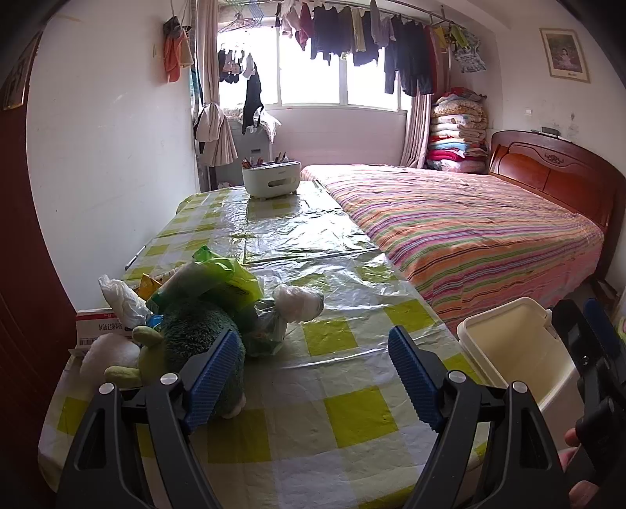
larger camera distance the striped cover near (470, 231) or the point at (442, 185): point at (442, 185)
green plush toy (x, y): (196, 345)
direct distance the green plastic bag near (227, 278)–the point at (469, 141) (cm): 292.8
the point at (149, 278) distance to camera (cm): 29.1
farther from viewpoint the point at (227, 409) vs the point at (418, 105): point at (418, 105)
